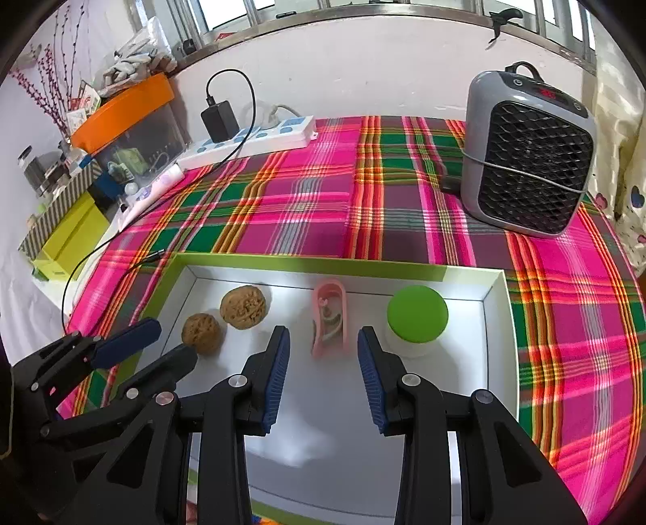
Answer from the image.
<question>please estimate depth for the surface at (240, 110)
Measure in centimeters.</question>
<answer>Around 43.3 centimeters</answer>
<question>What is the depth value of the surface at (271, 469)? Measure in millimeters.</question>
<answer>Around 108 millimeters</answer>
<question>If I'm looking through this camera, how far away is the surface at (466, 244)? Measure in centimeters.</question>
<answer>Around 17.5 centimeters</answer>
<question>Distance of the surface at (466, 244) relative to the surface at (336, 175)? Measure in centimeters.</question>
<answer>Around 15.3 centimeters</answer>
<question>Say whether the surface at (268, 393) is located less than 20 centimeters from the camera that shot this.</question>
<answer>Yes</answer>
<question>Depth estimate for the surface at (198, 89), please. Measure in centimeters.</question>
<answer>Around 39.3 centimeters</answer>
